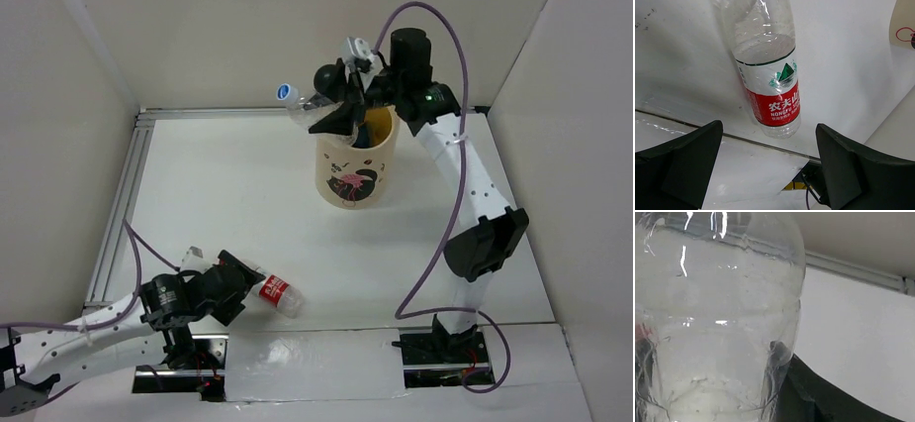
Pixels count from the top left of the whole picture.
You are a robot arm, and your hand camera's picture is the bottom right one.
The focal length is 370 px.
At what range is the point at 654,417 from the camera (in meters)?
0.108

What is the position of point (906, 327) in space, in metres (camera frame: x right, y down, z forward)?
(0.257, 0.021, 0.772)

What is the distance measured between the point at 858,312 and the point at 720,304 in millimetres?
684

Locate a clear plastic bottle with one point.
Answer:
(706, 351)

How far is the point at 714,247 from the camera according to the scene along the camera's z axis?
0.098m

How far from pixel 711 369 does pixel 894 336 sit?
69.3cm

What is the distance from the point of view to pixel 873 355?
2.328 feet

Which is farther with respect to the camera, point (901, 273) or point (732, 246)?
point (901, 273)

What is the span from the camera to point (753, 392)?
4.44 inches

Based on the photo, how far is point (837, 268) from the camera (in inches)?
32.52

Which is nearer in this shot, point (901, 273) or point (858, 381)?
point (858, 381)

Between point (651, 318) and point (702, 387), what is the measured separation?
2.5 cm

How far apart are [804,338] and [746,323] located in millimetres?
582

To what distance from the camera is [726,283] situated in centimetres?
10.0

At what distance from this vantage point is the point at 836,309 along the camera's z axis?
2.453ft

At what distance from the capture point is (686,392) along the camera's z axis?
10.5 cm

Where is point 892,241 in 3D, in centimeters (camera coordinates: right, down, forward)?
(25.1, -16.5, 83.2)

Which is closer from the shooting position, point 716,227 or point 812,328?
point 716,227
